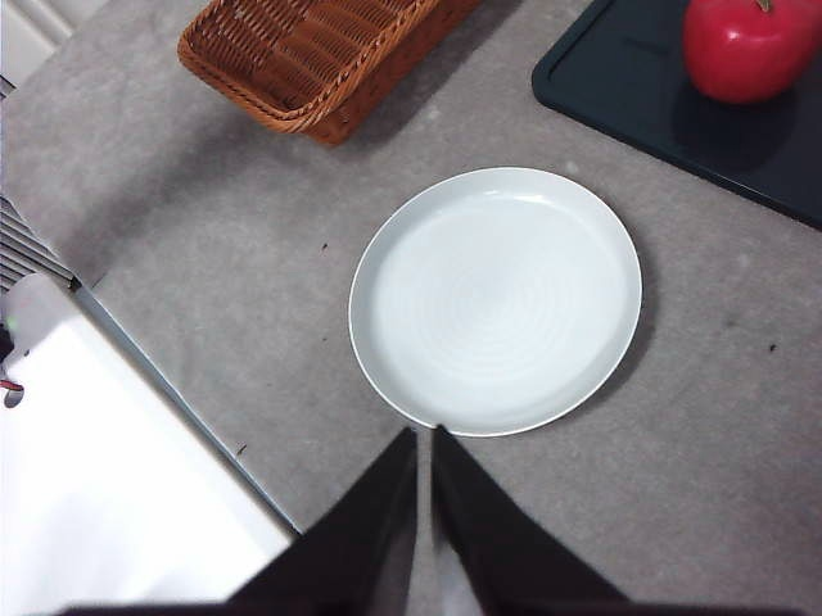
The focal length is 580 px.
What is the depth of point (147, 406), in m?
0.42
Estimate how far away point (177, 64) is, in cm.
58.7
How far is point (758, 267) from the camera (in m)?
0.34
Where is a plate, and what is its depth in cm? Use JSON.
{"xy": [495, 302], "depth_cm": 37.4}
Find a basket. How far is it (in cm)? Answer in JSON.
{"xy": [306, 64], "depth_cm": 51.9}
